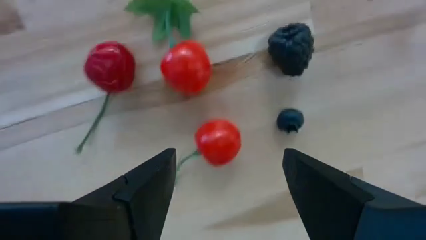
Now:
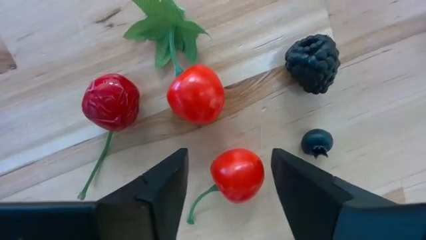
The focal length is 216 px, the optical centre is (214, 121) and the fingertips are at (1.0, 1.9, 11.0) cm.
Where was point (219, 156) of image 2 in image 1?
[203, 125]
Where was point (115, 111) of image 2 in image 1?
[113, 74]
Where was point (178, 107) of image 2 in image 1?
[169, 78]
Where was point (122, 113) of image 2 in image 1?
[120, 77]
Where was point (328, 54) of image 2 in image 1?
[303, 40]
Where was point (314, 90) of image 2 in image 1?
[291, 72]
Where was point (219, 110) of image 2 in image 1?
[206, 83]
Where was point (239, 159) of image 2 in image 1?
[221, 128]
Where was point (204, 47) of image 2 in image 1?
[196, 25]
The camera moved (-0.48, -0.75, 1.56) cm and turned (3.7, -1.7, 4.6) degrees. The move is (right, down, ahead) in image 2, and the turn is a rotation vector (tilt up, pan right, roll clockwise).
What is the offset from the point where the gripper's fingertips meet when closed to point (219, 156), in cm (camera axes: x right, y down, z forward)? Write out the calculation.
In image 1: (203, 125)
Lens distortion: small
Without the rotation = (203, 125) rotated by (-3.7, 1.7, -4.6) degrees = (210, 140)
Parallax in y = 140 - 156 = -16 px
Pixels from centre = 140 - 121 = 19 px
Depth = (focal length · move down - pixels from centre · move ahead) / parallax = (216 · (-0.75) - 19 · 1.56) / (-16) = (-162 - 29.64) / (-16) = -191.64 / (-16) = 12.0 cm
Right of the camera = (x - centre x) · depth / focal length = (219 - 214) · 12.0 / 216 = 0.3 cm
Down from the camera = (y - centre y) · depth / focal length = (156 - 121) · 12.0 / 216 = 1.9 cm
From the fingertips = (right, down, depth) - fingertips = (0.3, 1.9, 12.0) - (1.0, 1.9, 11.0) = (-0.7, 0.0, 1.0) cm
Between the fingers? maybe
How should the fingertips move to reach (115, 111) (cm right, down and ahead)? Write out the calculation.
In image 1: (113, 74)
Lens distortion: small
Without the rotation = (113, 74) rotated by (-3.7, 1.7, -4.6) degrees = (119, 97)
Parallax in y = 97 - 111 = -14 px
Pixels from centre = 97 - 121 = -24 px
Depth = (focal length · move down - pixels from centre · move ahead) / parallax = (216 · (-0.75) - (-24) · 1.56) / (-14) = (-162 - (-37.44)) / (-14) = -124.56 / (-14) = 8.9 cm
Right of the camera = (x - centre x) · depth / focal length = (115 - 214) · 8.9 / 216 = -4.1 cm
Down from the camera = (y - centre y) · depth / focal length = (111 - 121) · 8.9 / 216 = -0.4 cm
From the fingertips = (right, down, depth) - fingertips = (-4.1, -0.4, 8.9) - (1.0, 1.9, 11.0) = (-5.1, -2.3, -2.1) cm
Between the fingers? no
